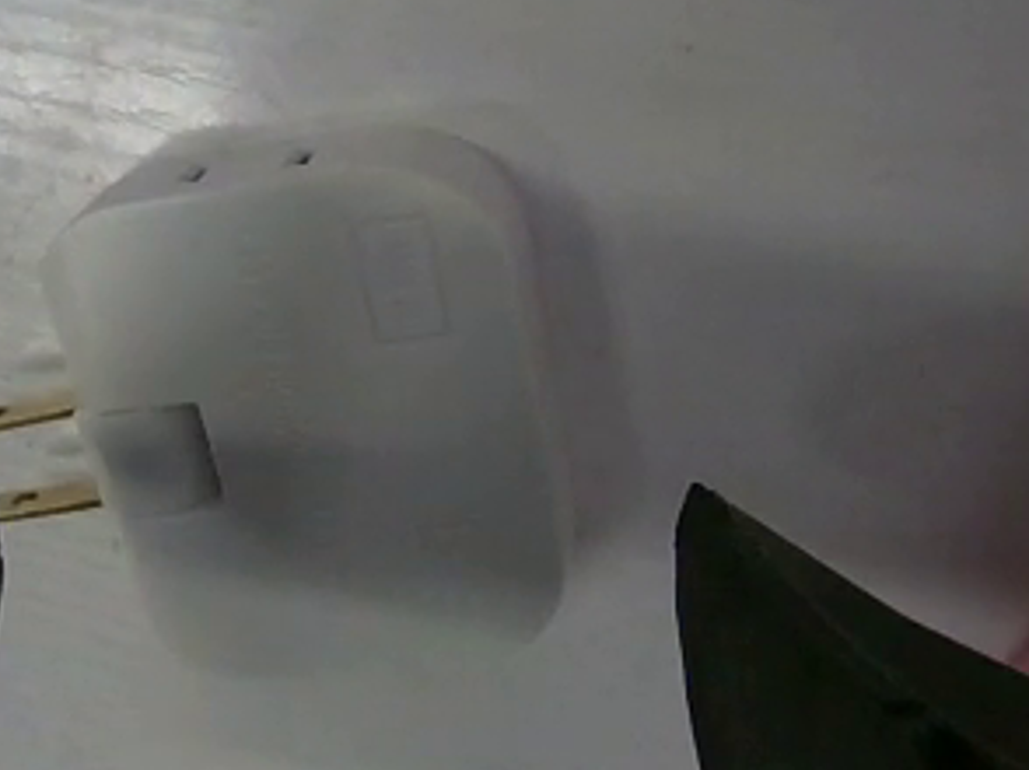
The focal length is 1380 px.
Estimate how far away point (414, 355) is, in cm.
15.1
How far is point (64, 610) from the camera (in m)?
0.197
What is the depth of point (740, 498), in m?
0.171
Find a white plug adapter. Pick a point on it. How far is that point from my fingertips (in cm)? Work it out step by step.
Where the fingertips would meet: at (328, 528), depth ≈ 14.9 cm
White plug adapter: at (299, 327), depth ≈ 15.2 cm
Forward = object depth - fingertip depth = 15.2 - 14.9 = 0.3 cm
Right of the fingertips ≈ -0.3 cm
Down from the fingertips ≈ -2.2 cm
Distance = √(forward² + right² + down²) = √(0.3² + (-0.3)² + (-2.2)²) = 2.2 cm
